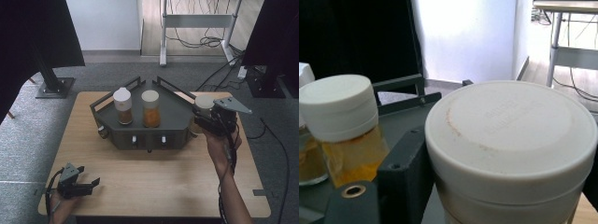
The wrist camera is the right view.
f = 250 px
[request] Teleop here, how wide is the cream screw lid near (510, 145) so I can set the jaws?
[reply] 4.9 cm
